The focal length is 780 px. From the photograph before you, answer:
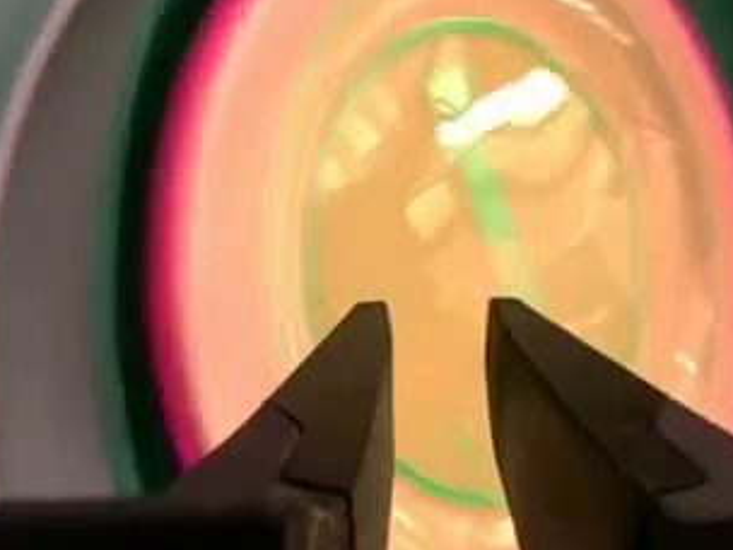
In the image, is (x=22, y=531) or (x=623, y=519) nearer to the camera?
(x=22, y=531)

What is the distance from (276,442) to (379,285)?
0.347 feet

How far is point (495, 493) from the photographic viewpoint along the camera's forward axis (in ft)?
0.618

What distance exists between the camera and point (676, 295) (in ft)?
0.760

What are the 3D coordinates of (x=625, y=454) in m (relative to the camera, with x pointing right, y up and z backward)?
(0.022, -0.015, -0.067)

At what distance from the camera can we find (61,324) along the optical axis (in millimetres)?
142

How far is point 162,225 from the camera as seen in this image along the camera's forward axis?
0.441 feet

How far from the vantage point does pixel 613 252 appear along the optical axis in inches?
8.63

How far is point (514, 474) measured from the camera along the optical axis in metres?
0.094

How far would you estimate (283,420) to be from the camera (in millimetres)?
71

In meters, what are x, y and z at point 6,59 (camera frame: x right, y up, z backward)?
(-0.070, 0.042, -0.147)

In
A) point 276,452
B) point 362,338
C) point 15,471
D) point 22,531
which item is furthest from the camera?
point 15,471

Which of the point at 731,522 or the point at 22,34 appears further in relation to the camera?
the point at 22,34

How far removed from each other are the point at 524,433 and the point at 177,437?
6.7cm

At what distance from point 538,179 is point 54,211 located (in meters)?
0.119

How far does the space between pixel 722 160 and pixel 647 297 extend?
1.89 inches

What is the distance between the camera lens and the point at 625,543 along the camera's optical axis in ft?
0.219

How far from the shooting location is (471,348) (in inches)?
7.40

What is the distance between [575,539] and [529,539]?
0.55 inches

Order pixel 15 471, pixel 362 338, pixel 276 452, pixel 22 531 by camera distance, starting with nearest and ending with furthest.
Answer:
1. pixel 22 531
2. pixel 276 452
3. pixel 362 338
4. pixel 15 471

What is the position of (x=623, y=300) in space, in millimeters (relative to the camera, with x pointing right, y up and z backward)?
(71, -7, -221)

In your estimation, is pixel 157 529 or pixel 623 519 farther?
pixel 623 519
